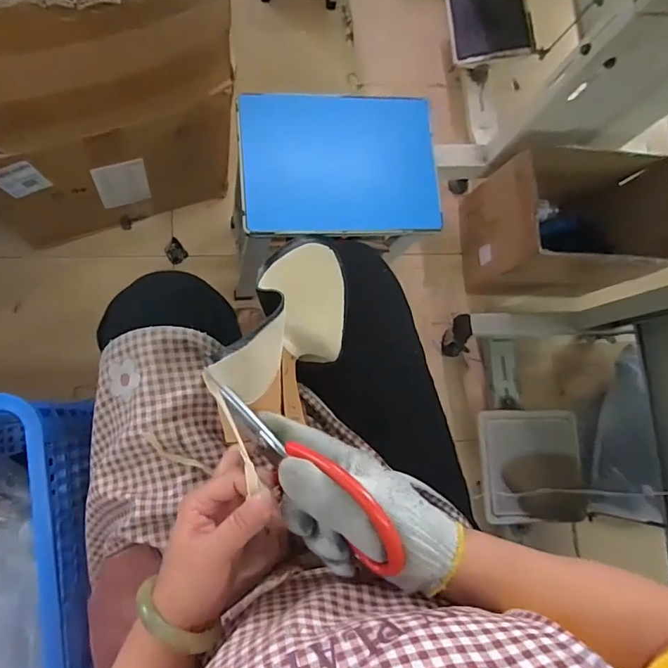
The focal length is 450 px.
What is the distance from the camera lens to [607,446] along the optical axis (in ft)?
3.844

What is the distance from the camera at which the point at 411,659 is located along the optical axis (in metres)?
0.213

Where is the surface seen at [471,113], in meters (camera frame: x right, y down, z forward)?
(0.357, -0.592, 1.308)

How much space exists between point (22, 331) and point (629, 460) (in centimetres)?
144.0

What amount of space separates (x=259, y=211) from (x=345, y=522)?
1.802ft

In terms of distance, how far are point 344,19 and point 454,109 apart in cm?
39.9

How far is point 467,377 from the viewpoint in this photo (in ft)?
4.031

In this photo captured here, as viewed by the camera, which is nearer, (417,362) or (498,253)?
(417,362)

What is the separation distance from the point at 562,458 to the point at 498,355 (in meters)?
0.268

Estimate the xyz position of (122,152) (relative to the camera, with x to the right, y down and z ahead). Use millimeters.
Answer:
(-396, -333, 798)

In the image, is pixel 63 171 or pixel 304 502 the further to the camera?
pixel 63 171

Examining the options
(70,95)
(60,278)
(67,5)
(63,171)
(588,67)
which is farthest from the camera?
(60,278)

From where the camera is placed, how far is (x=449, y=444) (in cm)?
51.8

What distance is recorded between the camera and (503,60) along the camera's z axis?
131.0cm

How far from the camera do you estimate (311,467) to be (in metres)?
0.277

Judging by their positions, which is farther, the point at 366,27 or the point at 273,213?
the point at 366,27

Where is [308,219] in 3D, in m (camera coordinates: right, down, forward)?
(-0.048, -0.180, 0.725)

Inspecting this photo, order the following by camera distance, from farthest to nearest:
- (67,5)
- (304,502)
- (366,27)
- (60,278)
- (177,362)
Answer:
1. (366,27)
2. (60,278)
3. (67,5)
4. (177,362)
5. (304,502)

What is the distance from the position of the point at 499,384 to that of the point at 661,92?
64.0 centimetres

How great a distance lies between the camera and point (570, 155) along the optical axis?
1.265 metres

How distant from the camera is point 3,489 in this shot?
1.778 ft

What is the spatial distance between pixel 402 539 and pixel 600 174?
4.109ft

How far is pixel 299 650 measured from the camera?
0.228 metres
